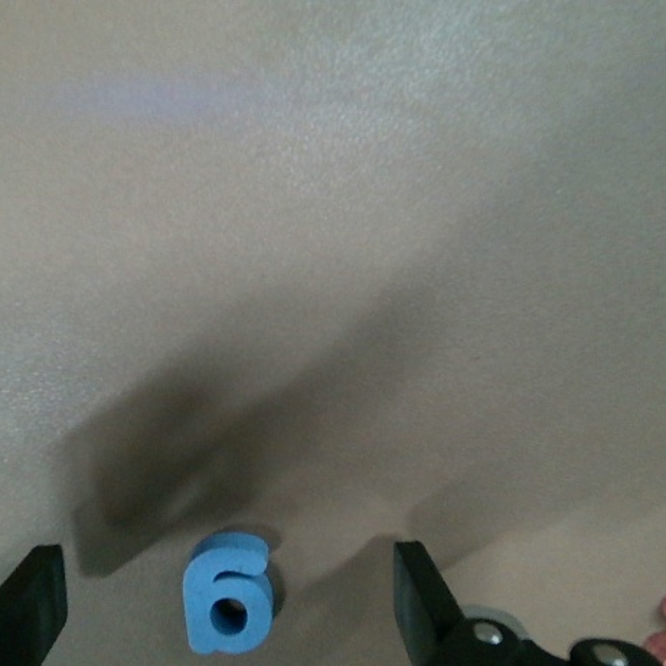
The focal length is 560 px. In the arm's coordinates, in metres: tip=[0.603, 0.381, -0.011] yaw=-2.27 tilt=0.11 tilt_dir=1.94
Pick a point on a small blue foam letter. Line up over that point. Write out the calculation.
Small blue foam letter: pixel (227, 584)
Going straight down, the gripper lands at: (230, 551)
Gap right in the picture ≈ 0.001 m
Gap up in the picture ≈ 0.000 m
Picture right, in the arm's axes = (cos(yaw), sin(yaw)) = (cos(-2.27), sin(-2.27)) = (-0.644, -0.765)
Picture up, in the arm's axes = (-sin(yaw), cos(yaw)) = (0.765, -0.644)
Move = gap right * picture right + gap up * picture up = 0.001 * (-0.644, -0.765) + 0.000 * (0.765, -0.644) = (-0.001, -0.001) m
Target = tip + move = (0.603, 0.381) + (-0.001, -0.001) = (0.602, 0.380) m
Length of the move = sqrt((-0.001)^2 + (-0.001)^2) = 0.001 m
Lined up before moving (within 0.02 m)? 0.001 < 0.02, so yes
